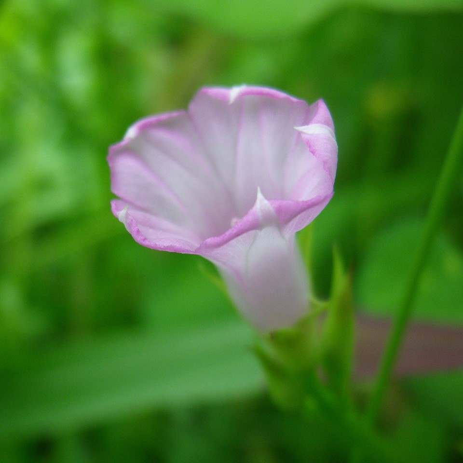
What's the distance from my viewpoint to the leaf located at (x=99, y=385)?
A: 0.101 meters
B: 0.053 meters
A: 0.101 meters
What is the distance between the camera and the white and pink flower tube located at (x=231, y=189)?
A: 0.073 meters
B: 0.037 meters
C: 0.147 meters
A: 0.073 meters
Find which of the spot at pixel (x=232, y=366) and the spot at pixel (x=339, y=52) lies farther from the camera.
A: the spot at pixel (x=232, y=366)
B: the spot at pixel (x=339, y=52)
B: the spot at pixel (x=339, y=52)
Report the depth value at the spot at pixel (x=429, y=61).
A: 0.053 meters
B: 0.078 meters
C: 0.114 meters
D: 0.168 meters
C: 0.114 meters
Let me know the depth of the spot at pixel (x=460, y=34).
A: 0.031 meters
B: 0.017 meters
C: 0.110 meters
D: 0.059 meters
C: 0.110 meters
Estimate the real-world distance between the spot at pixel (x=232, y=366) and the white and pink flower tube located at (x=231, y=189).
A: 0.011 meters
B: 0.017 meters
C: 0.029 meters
C: 0.029 meters
